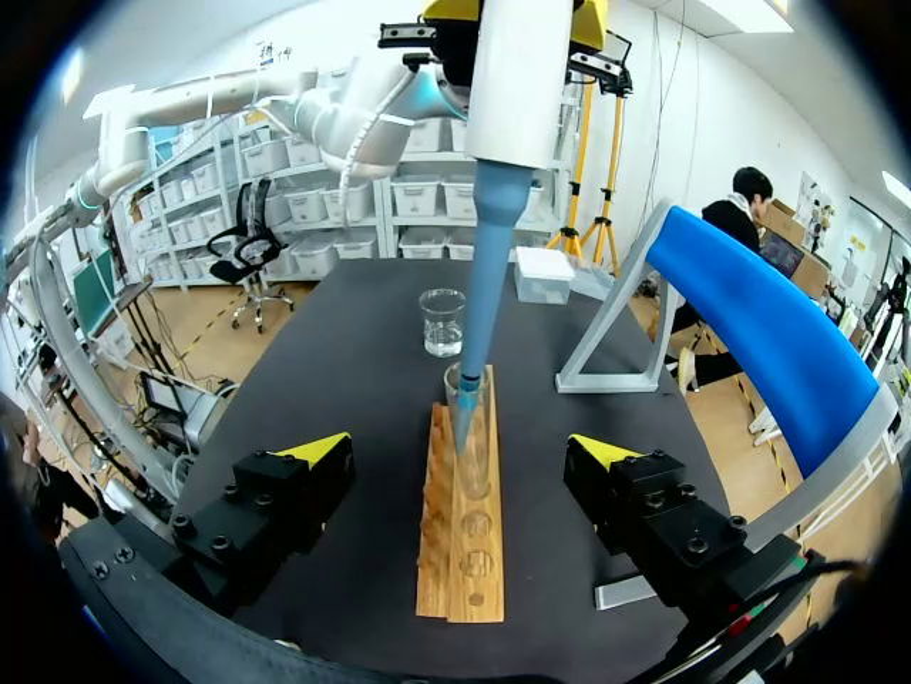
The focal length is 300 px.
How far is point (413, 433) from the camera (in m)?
0.337
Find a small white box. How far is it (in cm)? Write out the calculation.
Location: (544, 275)
Edge pixels: (514, 274), (574, 277)
Span in the image = sqrt((574 - 514)^2 + (277 - 274)^2) = 60 px
Real span: about 11.5 cm
Depth = focal length * real span / span in the image = 300 * 11.5 / 60 = 57.5 cm
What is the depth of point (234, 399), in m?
0.351
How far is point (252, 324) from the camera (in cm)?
178.0
